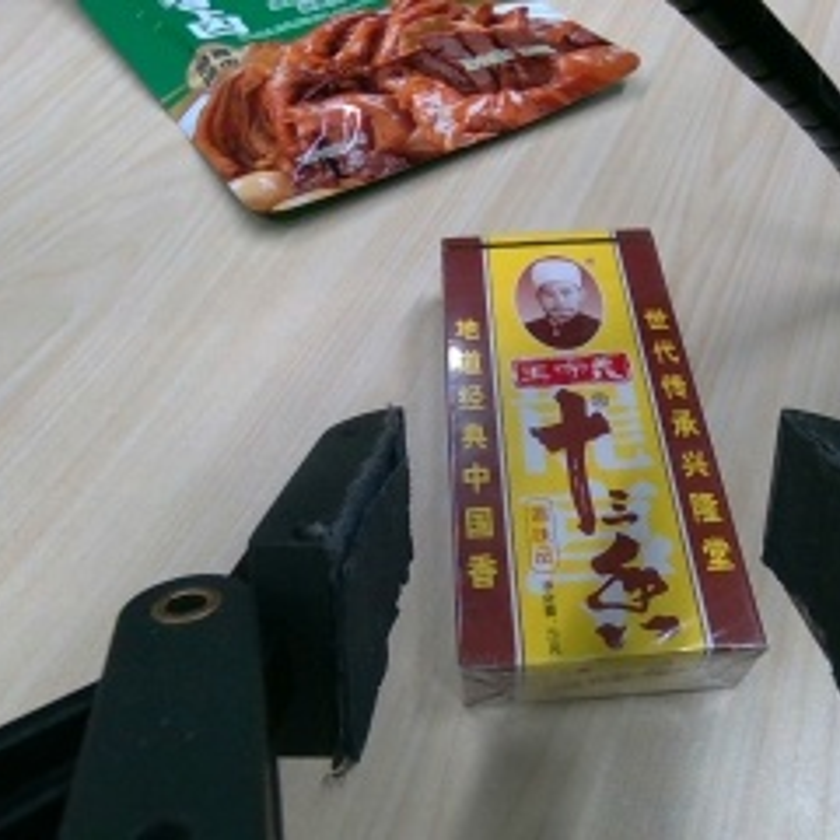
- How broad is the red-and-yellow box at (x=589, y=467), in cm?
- 6 cm.
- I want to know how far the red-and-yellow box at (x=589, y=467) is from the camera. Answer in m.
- 0.16 m.
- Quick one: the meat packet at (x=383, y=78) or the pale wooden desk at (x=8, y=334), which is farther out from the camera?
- The meat packet.
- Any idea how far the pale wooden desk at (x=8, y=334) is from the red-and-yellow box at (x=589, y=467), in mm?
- 173 mm.
